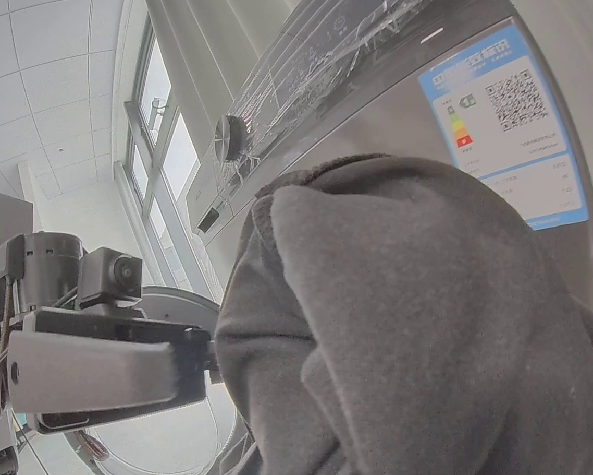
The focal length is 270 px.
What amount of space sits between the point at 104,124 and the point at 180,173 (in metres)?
1.49

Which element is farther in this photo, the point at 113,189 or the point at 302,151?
the point at 113,189

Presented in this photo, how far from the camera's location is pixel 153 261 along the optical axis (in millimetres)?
3794

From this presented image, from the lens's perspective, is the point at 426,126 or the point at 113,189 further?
the point at 113,189

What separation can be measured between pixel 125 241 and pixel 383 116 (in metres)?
4.31

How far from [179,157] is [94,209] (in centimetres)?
227.6

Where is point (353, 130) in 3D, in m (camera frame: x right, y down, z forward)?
(0.043, -0.082, 0.204)

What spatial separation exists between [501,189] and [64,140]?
3.84 meters

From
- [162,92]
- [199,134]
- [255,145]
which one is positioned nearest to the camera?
[255,145]

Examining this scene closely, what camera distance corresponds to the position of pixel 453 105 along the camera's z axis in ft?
0.47

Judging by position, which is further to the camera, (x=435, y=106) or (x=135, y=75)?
(x=135, y=75)

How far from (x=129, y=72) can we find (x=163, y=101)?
821mm

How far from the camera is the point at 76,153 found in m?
2.84

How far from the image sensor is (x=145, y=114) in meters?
2.57

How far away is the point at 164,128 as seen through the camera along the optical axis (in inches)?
87.85

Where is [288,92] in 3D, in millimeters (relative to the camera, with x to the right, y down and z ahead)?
(-7, -130, 234)

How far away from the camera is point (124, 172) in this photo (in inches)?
145.30

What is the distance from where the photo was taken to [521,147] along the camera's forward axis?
12.1 centimetres

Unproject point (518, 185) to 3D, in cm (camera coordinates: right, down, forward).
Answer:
(12.2, -3.5, 12.8)

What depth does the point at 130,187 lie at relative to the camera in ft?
12.29

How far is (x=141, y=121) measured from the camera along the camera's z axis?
2.68 meters

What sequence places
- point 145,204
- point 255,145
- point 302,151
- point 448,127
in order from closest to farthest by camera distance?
1. point 448,127
2. point 302,151
3. point 255,145
4. point 145,204
